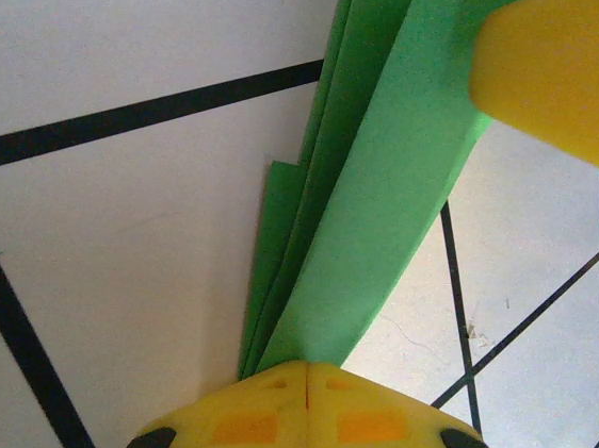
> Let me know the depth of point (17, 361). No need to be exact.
6cm
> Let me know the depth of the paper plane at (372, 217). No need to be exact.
8cm
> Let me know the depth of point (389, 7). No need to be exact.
9cm
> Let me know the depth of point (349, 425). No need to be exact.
7cm
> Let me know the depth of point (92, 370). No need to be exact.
7cm
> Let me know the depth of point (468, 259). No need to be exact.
13cm
